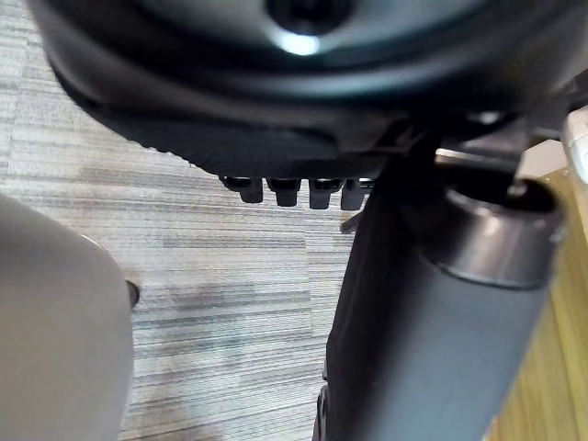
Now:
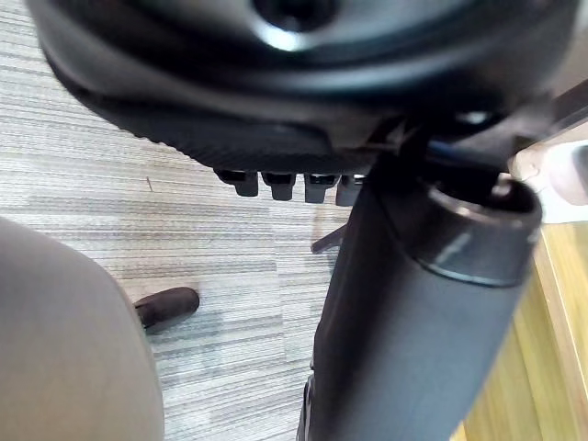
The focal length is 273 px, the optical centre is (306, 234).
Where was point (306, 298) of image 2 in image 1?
[334, 276]
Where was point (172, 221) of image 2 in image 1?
[208, 195]
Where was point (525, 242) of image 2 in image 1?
on the gripper
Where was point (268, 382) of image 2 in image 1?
[295, 354]
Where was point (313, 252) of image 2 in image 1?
[342, 231]
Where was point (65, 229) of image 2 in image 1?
[113, 197]
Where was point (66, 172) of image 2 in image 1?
[114, 144]
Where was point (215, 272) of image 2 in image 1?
[247, 246]
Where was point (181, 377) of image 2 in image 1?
[214, 341]
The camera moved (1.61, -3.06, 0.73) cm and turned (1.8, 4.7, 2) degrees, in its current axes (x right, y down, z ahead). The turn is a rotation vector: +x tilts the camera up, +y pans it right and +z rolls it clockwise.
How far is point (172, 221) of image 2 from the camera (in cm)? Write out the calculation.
Same point in image 1: (208, 195)
Lens distortion: small
Without the rotation = (208, 195) rotated by (-1.8, -4.7, -2) degrees = (181, 206)
Parallax in y = 206 − 221 = -15 px
Pixels from centre = 206 − 234 = -28 px
Depth = (focal length × move down − pixels from centre × move ahead) / parallax = (273 × (-3.06) − (-28) × 0.73) / (-15) = (-835.38 − (-20.44)) / (-15) = -814.94 / (-15) = 54.3 cm
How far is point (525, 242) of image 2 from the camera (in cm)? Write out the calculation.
Same point in image 1: it moves with the camera, so can't triangulate
Depth ≈ 3.6 cm
